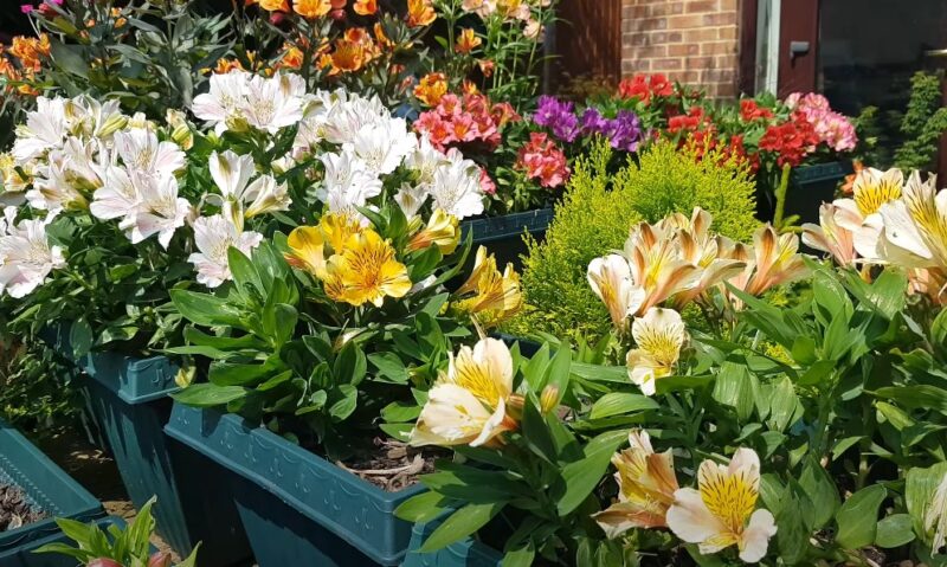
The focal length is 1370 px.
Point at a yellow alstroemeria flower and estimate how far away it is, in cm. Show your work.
Location: (469, 399)
Edge pixels: (435, 444), (507, 348)
Apparent size = √((507 - 435)² + (444 - 348)²) = 120 px
Actual size ≈ 8.9 cm
Depth = focal length · actual size / apparent size = 1370 · 8.9 / 120 = 101.6 cm
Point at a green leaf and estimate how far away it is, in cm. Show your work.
Location: (587, 470)
Edge pixels: (559, 514), (616, 431)
Apparent size = √((616 - 559)² + (514 - 431)²) = 101 px
Actual size ≈ 7.7 cm
Depth = focal length · actual size / apparent size = 1370 · 7.7 / 101 = 104.4 cm
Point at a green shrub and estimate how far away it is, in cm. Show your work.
Location: (611, 223)
Edge pixels: (507, 329), (720, 156)
Apparent size = √((720 - 507)² + (329 - 156)²) = 274 px
Actual size ≈ 39.4 cm
Depth = focal length · actual size / apparent size = 1370 · 39.4 / 274 = 197.0 cm
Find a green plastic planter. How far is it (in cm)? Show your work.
Location: (508, 233)
Edge pixels: (464, 237), (551, 221)
Apparent size = √((551 - 464)² + (237 - 221)²) = 88 px
Actual size ≈ 15.9 cm
Depth = focal length · actual size / apparent size = 1370 · 15.9 / 88 = 247.5 cm
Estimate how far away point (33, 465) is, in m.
1.489
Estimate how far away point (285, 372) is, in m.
1.357
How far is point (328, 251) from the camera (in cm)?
137.2
